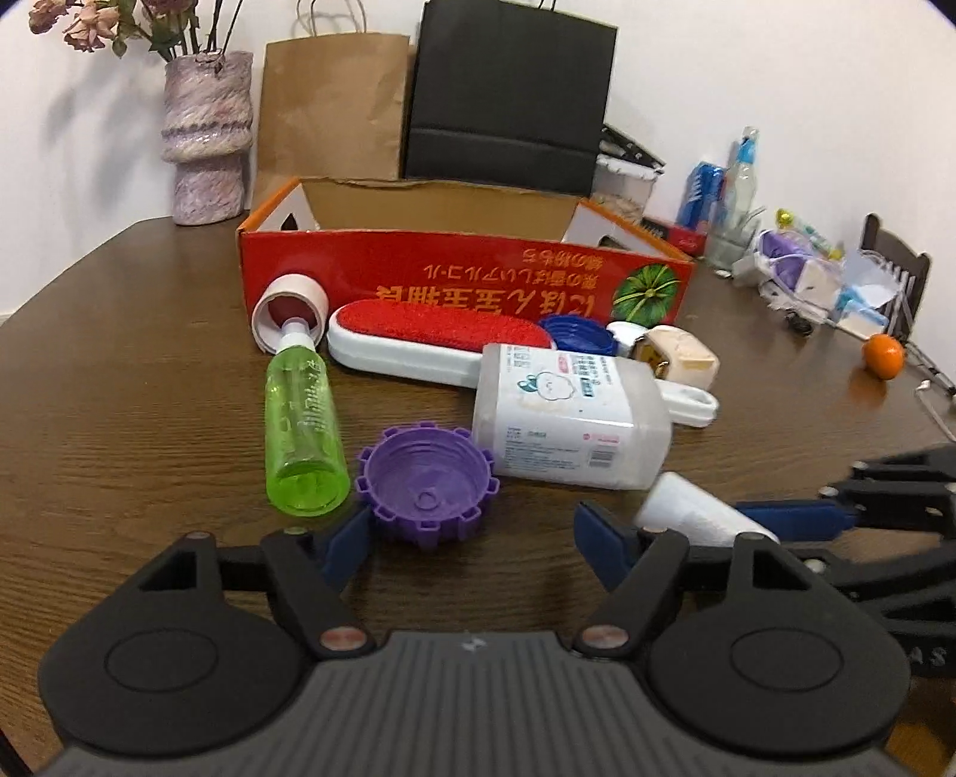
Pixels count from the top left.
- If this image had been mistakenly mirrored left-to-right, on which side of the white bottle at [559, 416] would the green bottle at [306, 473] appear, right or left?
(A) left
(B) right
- (B)
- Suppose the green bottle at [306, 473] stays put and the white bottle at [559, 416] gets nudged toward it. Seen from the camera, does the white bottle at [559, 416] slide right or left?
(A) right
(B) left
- (B)
